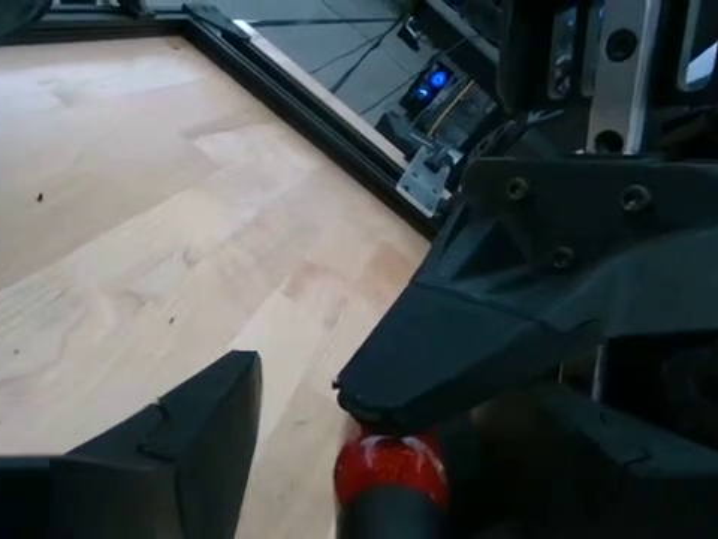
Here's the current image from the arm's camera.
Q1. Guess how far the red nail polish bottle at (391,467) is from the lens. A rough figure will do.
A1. 3 inches

